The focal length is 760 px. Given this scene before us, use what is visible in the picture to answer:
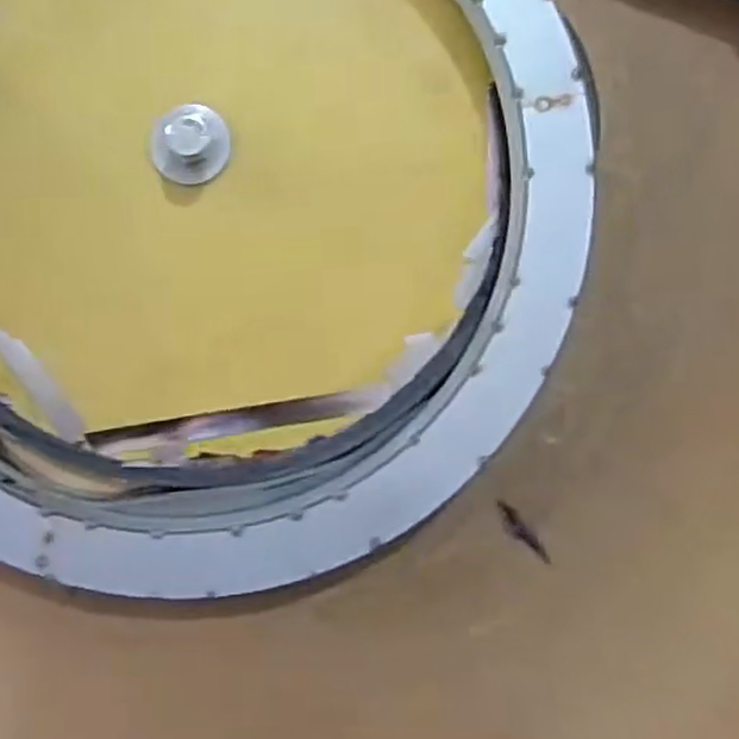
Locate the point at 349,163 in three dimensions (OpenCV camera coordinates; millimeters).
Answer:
(-11, -97, 357)

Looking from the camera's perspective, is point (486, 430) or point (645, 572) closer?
point (486, 430)

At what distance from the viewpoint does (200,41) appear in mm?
329

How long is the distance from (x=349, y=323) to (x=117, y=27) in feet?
0.58

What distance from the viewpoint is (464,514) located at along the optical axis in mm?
396

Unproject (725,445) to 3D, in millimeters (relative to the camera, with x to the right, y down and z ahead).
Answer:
(160, 30, 424)

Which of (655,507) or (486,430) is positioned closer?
(486,430)

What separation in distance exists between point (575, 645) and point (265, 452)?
168mm

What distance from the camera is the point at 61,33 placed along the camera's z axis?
31.3 cm

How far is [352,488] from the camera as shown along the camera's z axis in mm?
353

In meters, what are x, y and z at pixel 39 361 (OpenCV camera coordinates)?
(-0.154, -0.003, 0.338)

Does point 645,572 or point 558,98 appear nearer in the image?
point 558,98

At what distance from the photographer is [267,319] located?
1.185ft

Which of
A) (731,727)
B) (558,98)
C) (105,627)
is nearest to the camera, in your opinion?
(558,98)

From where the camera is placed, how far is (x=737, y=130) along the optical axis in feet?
1.30

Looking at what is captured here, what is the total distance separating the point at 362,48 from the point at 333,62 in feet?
0.05

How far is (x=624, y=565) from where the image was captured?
417 millimetres

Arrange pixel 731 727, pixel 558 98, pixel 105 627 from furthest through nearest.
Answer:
pixel 731 727 → pixel 105 627 → pixel 558 98

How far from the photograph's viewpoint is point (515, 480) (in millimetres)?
398

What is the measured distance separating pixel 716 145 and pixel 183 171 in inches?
9.96

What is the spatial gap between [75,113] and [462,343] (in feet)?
0.68

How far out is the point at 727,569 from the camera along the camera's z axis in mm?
427

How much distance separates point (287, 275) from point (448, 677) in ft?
0.66
